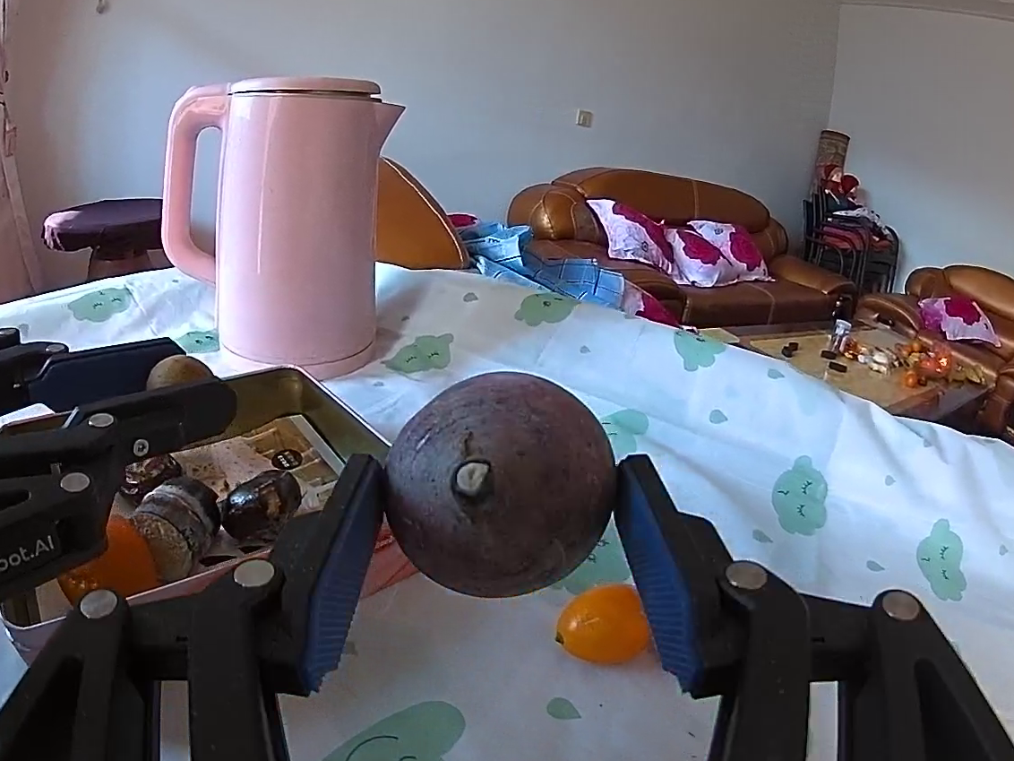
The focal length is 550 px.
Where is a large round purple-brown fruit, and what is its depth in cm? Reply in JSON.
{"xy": [501, 473], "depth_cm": 9.9}
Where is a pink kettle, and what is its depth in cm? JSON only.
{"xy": [292, 267], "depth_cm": 38.9}
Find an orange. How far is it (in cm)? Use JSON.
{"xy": [601, 626], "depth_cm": 19.4}
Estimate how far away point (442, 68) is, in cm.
245.7
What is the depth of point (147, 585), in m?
0.172
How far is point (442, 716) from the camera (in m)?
0.168
